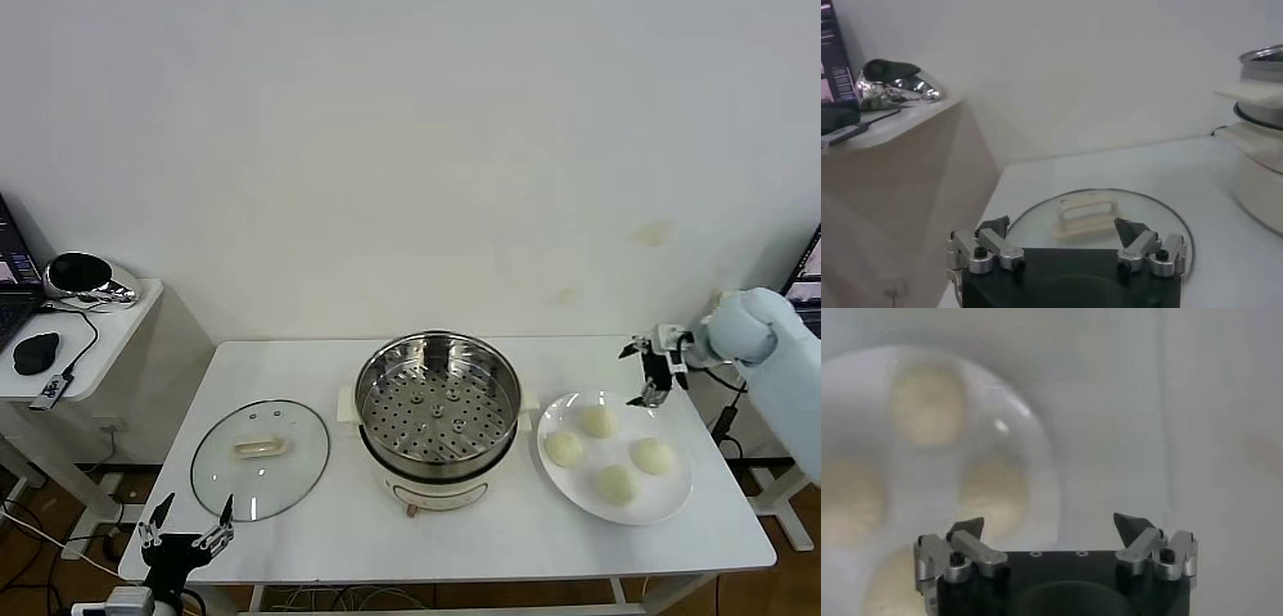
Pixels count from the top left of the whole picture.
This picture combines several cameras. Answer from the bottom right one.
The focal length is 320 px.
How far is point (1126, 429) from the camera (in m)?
0.462
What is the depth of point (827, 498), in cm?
30.1
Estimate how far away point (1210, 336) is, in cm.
54.4
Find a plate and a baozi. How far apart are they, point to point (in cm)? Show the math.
Plate: pixel (1038, 448), depth ≈ 37.8 cm
Baozi: pixel (929, 405), depth ≈ 34.2 cm
Offset across the image ≈ 12.7 cm
Depth offset = 37.8 − 34.2 = 3.6 cm
Total distance = √(offset across the image² + depth offset²) = √(12.7² + 3.6²) = 13.2 cm
